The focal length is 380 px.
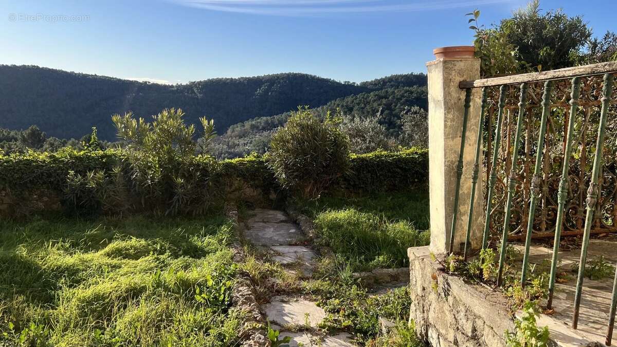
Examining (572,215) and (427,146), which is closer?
(572,215)

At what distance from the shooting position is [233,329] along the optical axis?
2.60 m

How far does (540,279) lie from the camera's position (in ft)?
5.85

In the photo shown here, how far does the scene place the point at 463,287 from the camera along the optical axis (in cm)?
203

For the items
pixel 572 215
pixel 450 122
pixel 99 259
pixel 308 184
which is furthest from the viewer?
pixel 308 184

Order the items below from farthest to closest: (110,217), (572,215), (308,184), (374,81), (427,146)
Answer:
(374,81), (427,146), (308,184), (110,217), (572,215)

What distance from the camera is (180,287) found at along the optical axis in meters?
3.24

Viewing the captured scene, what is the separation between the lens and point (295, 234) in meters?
5.90

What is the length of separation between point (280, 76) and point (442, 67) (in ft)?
103

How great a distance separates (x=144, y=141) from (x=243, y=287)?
13.5 ft

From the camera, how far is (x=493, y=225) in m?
2.58

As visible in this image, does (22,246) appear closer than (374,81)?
Yes

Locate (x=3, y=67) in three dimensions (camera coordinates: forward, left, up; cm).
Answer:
(2795, 2257, 783)

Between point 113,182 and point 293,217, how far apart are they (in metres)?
3.08

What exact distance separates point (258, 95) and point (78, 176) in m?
26.1

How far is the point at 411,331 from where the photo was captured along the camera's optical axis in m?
2.60

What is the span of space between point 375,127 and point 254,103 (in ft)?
59.3

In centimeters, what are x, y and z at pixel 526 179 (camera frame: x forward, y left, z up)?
(278, -160, -4)

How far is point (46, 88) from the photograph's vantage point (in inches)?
1125

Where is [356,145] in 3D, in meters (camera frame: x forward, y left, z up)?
(14.42, -1.83, 1.06)

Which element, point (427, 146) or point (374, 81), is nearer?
point (427, 146)

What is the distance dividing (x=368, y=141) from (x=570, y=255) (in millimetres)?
12161

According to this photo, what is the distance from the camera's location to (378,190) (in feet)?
27.3
